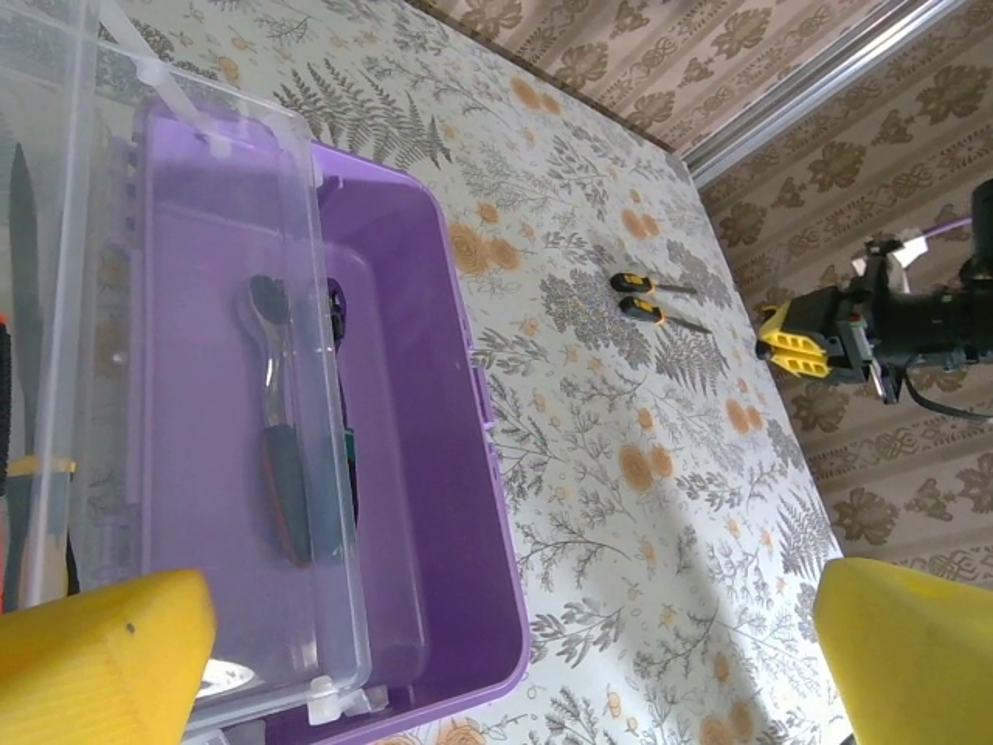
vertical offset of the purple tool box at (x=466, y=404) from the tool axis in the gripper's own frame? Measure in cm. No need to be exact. down by 7 centimetres
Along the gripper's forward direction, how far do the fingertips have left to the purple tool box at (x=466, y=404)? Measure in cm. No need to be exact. 20 centimetres
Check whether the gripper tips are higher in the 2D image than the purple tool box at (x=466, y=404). no
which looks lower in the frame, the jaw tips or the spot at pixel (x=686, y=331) the jaw tips
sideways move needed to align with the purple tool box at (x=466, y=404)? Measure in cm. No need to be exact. left by 2 centimetres
